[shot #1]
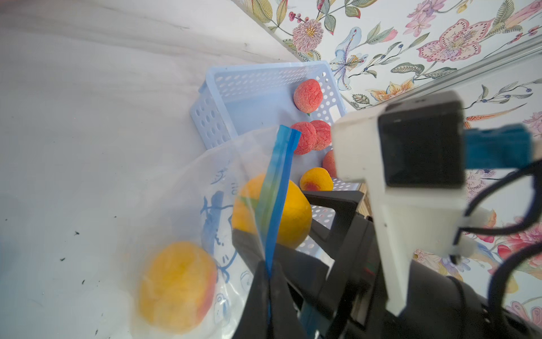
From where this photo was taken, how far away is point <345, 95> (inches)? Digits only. 29.4
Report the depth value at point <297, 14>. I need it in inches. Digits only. 17.7
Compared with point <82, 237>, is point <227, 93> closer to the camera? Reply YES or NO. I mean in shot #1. NO.
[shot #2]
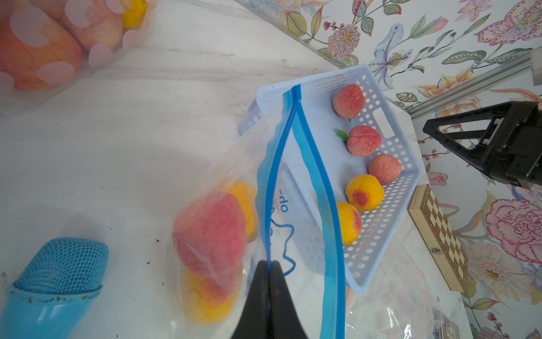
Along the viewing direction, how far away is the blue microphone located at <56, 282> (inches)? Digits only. 4.9
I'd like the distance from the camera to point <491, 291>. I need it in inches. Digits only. 21.1
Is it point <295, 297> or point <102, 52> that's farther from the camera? point <295, 297>
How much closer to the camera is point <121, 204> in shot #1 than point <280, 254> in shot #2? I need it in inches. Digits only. 3.0
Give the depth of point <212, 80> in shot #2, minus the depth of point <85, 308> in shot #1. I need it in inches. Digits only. 4.9
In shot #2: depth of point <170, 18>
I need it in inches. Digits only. 10.8
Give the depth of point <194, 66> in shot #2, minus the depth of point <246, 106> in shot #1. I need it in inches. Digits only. -2.1
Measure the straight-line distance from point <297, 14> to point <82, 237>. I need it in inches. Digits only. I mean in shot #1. 21.2
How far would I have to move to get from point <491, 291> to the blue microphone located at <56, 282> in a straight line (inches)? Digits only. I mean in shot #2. 35.8
